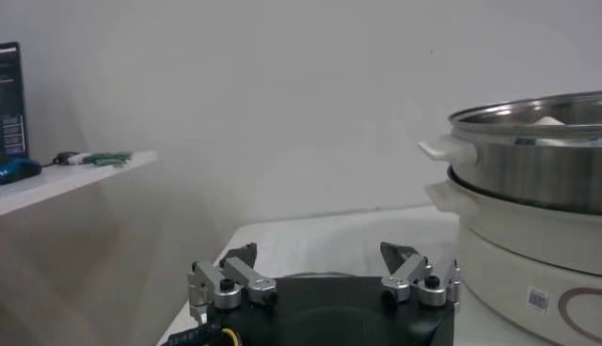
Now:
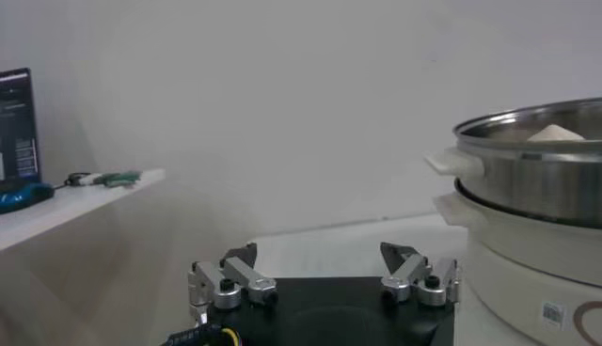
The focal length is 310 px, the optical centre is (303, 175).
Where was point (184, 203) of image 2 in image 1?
[176, 187]
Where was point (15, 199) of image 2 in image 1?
[0, 173]
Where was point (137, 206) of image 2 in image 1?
[128, 189]
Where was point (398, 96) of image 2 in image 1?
[395, 86]
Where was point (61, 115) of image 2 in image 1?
[51, 93]
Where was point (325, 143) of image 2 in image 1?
[320, 131]
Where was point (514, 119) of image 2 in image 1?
[509, 111]
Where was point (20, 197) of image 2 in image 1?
[5, 172]
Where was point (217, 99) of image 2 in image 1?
[212, 82]
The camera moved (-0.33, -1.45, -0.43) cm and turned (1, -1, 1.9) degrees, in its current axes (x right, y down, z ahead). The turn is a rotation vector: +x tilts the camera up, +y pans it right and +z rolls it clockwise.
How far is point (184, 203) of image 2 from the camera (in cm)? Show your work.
In image 1: (176, 187)
Lens distortion: small
Without the rotation = (176, 187) rotated by (-1, 1, -1.9) degrees = (183, 196)
Disparity in y = 196 - 203 = -7 px, too small to triangulate
Depth ~ 73.8 cm
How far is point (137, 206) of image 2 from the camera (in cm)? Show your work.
In image 1: (128, 189)
Lens distortion: small
Without the rotation = (128, 189) rotated by (-1, 1, -1.9) degrees = (136, 200)
Disparity in y = 200 - 206 = -6 px, too small to triangulate
Depth ~ 75.0 cm
